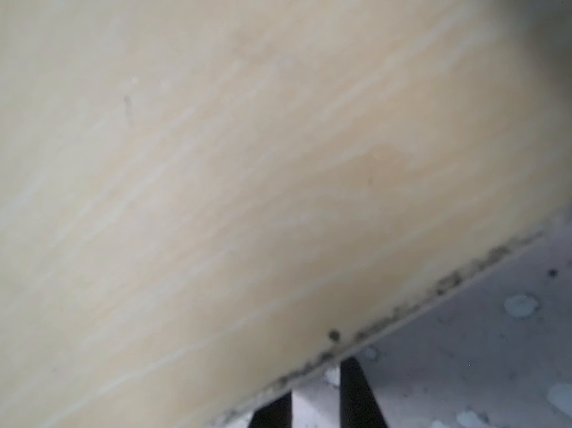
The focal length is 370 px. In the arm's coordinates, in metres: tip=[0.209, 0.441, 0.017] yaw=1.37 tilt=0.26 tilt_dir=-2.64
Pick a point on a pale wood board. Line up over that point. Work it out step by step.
Pale wood board: pixel (182, 85)
Spot straight below the gripper: (308, 370)
Offset right in the picture ≈ -0.018 m
Offset up in the picture ≈ 0.070 m
Picture right, in the arm's axes = (cos(yaw), sin(yaw)) = (cos(1.37), sin(1.37)) = (0.199, 0.980)
Picture up, in the arm's axes = (-sin(yaw), cos(yaw)) = (-0.980, 0.199)
Move = offset right × picture right + offset up × picture up = -0.018 × (0.199, 0.980) + 0.070 × (-0.980, 0.199) = (-0.072, -0.004) m
New position = tip + move = (0.209, 0.441) + (-0.072, -0.004) = (0.137, 0.437) m
Distance to move = √((-0.072)² + (-0.004)²) = 0.072 m
Lined up before moving (within 0.02 m)? 0.072 ≥ 0.02, so no
